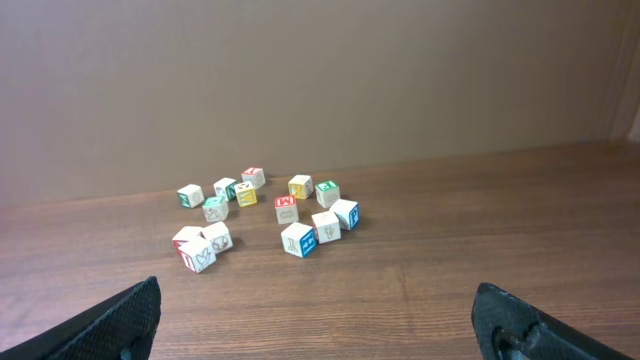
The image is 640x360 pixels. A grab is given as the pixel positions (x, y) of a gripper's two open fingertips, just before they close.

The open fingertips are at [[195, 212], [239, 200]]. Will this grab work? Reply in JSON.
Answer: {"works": false, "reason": "slips"}

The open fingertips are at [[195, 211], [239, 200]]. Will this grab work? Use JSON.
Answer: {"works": false, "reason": "misses"}

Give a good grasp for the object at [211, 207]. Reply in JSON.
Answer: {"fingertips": [[198, 216], [237, 210]]}

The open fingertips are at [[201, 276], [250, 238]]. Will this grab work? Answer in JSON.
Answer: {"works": false, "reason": "misses"}

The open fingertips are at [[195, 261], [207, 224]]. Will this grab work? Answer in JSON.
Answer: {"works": false, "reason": "finger_hits_object"}

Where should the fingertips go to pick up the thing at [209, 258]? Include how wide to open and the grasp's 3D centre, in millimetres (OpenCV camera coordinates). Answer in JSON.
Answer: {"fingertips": [[170, 260], [236, 235]], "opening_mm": 90, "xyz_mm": [-154, 94, 444]}

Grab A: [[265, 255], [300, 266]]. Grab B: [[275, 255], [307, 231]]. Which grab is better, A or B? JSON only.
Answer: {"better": "B", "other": "misses"}

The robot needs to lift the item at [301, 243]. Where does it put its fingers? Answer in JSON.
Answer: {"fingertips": [[276, 239], [321, 255]]}

